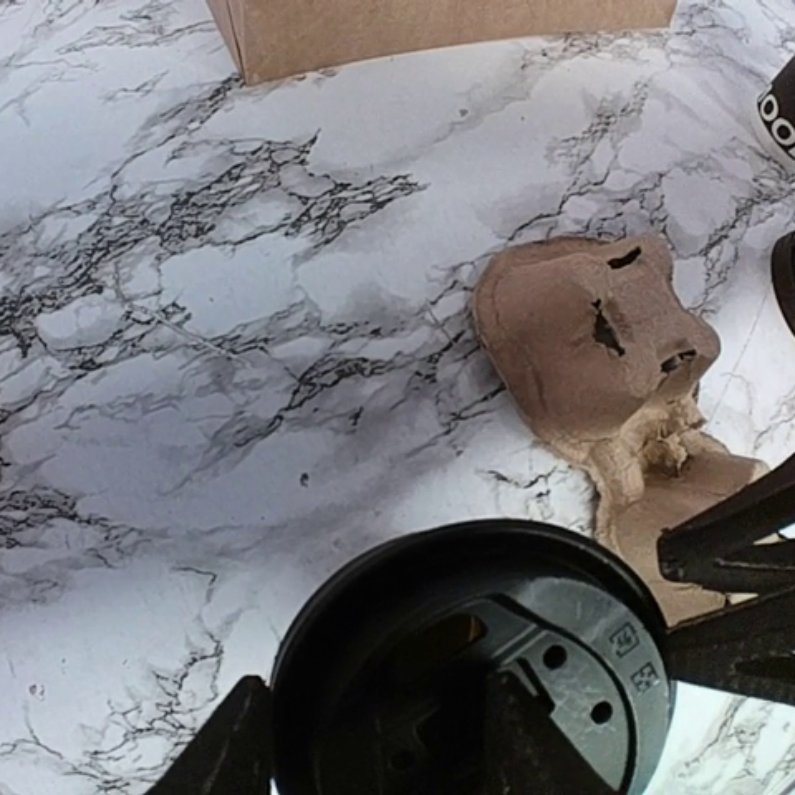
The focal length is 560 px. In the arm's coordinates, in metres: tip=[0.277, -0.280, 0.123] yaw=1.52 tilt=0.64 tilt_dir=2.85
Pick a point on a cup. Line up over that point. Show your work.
Cup: pixel (790, 116)
Where the gripper would land: (378, 699)
Error right in the picture ≈ 0.300 m
Error up in the picture ≈ 0.271 m
Picture right, in the arm's axes = (cos(yaw), sin(yaw)) = (cos(1.52), sin(1.52)) = (0.051, 0.999)
Picture up, in the arm's axes = (-sin(yaw), cos(yaw)) = (-0.999, 0.051)
Move = error right * picture right + error up * picture up = 0.300 * (0.051, 0.999) + 0.271 * (-0.999, 0.051) = (-0.255, 0.314) m
Target = tip + move = (0.277, -0.280) + (-0.255, 0.314) = (0.022, 0.034) m
Length of the move = sqrt((-0.255)^2 + 0.314^2) = 0.405 m
Lined up before moving (within 0.02 m)? 0.405 >= 0.02, so no
